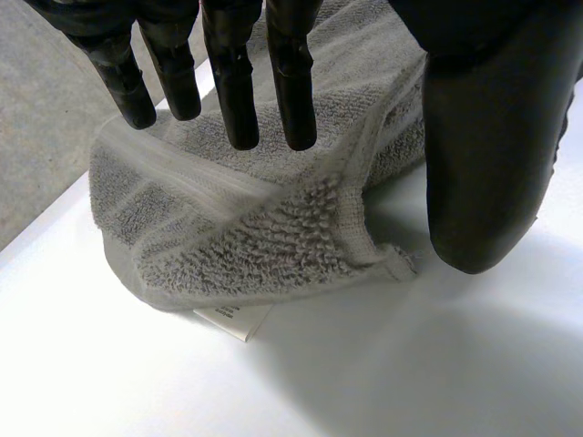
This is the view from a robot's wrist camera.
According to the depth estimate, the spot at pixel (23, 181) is 57.6 cm from the camera.
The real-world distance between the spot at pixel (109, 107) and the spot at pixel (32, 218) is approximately 22.9 cm.
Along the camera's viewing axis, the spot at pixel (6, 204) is 56.9 cm out.
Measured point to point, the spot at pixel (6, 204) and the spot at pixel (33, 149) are 9.7 cm apart.
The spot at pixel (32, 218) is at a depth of 59.1 cm.
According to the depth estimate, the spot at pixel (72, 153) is 61.1 cm from the camera.
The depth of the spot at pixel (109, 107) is 63.4 cm.
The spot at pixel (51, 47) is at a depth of 56.7 cm.
